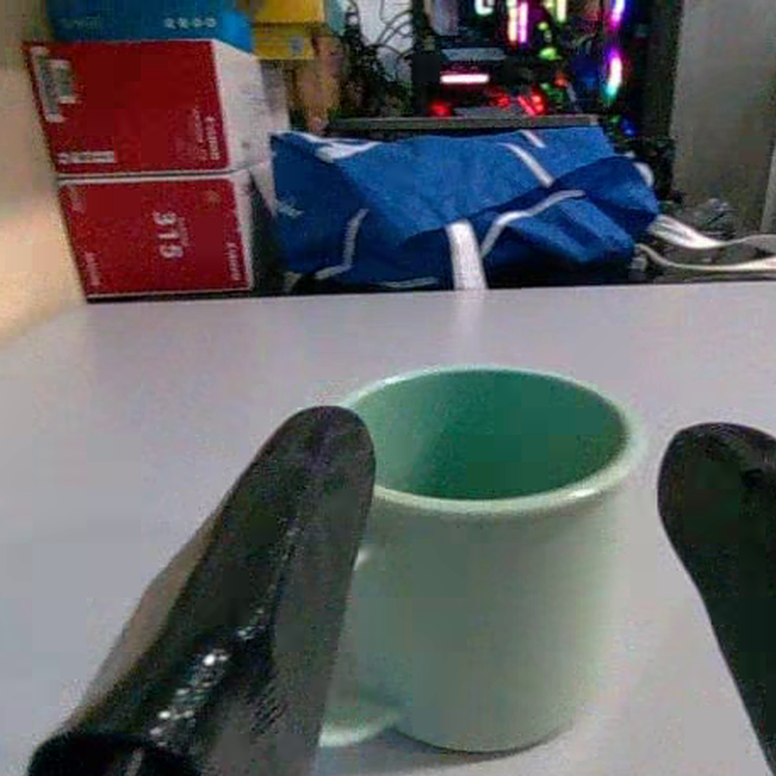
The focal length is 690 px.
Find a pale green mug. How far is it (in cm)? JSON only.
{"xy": [488, 551], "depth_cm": 15.6}
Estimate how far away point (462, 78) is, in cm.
110.5
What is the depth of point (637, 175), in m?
0.691
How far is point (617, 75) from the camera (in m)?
1.095
